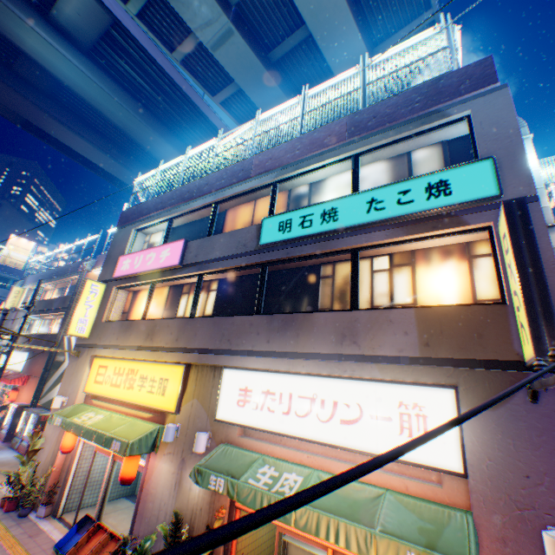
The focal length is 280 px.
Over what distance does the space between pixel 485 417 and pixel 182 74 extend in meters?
27.6

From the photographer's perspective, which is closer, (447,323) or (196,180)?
(447,323)

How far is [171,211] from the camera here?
40.1 feet

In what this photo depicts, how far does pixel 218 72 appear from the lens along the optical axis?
1936 centimetres

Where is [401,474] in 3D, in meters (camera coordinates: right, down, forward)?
(2.26, 3.61, 5.07)

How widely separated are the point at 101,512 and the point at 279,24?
2405 centimetres

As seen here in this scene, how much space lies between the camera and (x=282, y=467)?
575 centimetres

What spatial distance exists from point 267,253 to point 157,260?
5.34 m

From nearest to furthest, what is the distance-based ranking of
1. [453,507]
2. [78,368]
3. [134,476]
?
[453,507] < [134,476] < [78,368]

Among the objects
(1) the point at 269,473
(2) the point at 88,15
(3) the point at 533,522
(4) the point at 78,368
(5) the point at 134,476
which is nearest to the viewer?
(3) the point at 533,522

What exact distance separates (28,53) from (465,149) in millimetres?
27660

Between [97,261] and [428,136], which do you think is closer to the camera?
[428,136]

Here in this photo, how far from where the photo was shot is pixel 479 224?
5.44 metres

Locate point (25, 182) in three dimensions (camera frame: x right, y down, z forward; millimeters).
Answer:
(-70582, -26605, 77750)

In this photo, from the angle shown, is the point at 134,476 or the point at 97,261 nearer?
the point at 134,476

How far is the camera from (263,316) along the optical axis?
7457mm

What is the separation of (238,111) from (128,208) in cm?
1286

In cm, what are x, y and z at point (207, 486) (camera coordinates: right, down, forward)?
(-144, 431, 574)

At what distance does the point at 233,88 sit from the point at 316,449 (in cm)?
2253

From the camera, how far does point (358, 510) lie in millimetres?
4574

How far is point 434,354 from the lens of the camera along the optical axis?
16.6 feet

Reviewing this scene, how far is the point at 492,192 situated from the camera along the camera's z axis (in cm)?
544

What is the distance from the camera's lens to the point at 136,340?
33.4 ft
